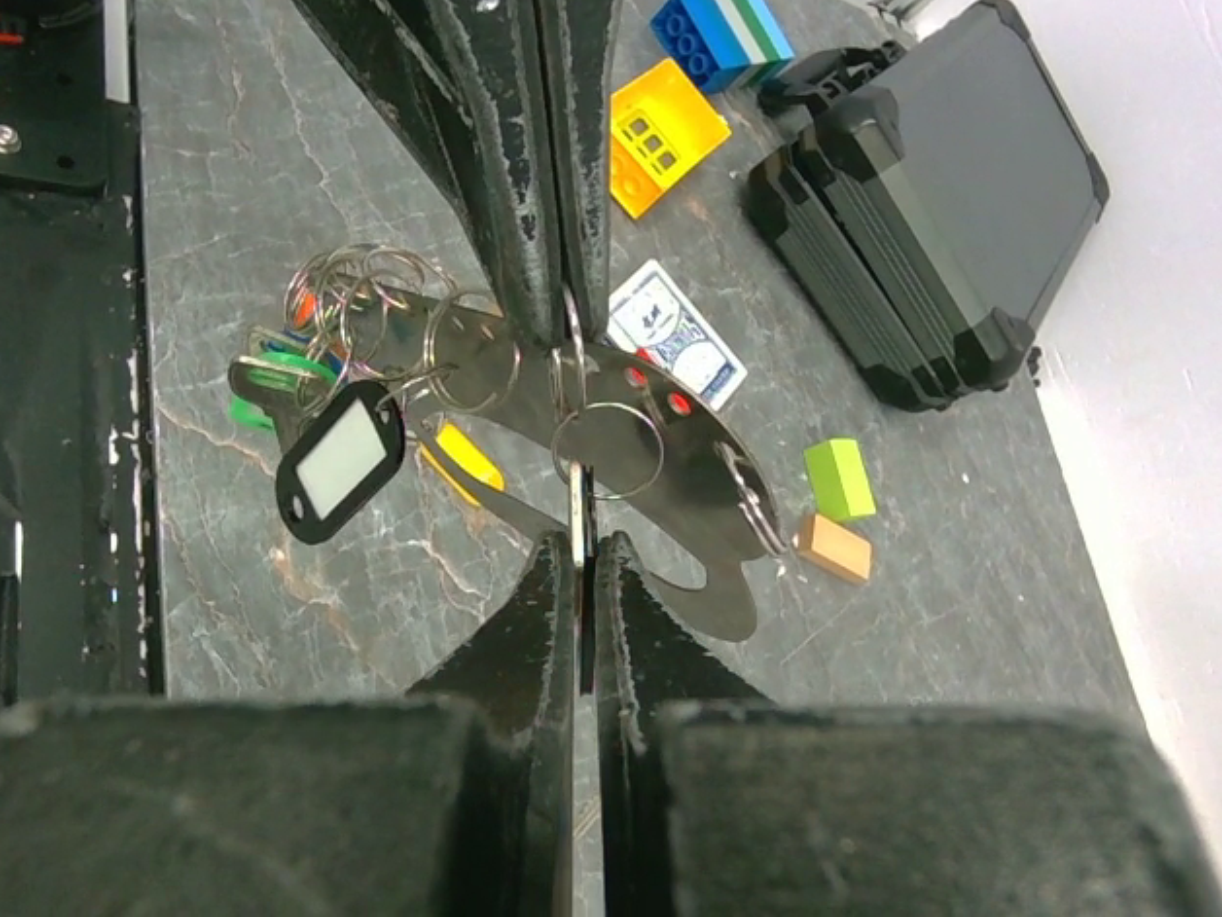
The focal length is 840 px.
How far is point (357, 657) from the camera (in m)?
0.350
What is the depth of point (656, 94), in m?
0.537
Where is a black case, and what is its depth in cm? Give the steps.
Position in the image: (948, 166)
Endpoints: (864, 86), (1035, 331)
Span in the image = √((1035 - 864)² + (331 - 86)²) = 299 px
Real span ≈ 19.7 cm
Depth = focal length × real span / span in the image = 840 × 19.7 / 299 = 55.3 cm
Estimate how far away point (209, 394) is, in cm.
35.1
